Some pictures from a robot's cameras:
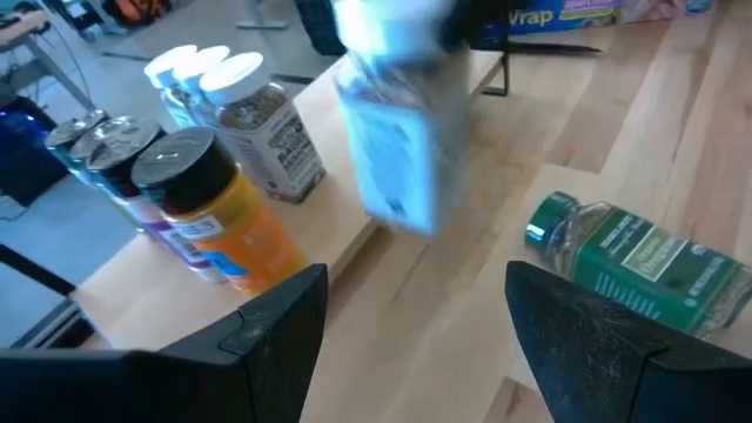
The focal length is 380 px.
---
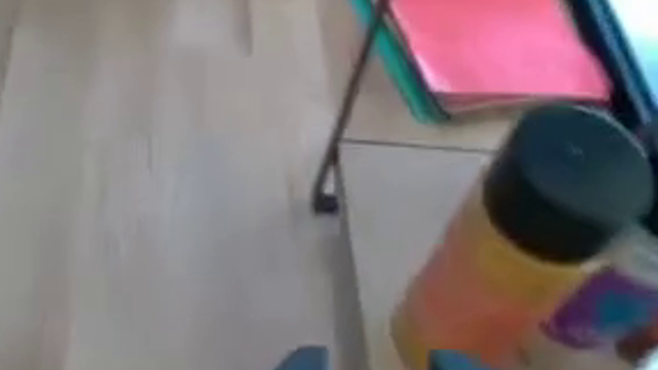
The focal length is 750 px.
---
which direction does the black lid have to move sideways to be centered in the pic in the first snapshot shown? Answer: Right.
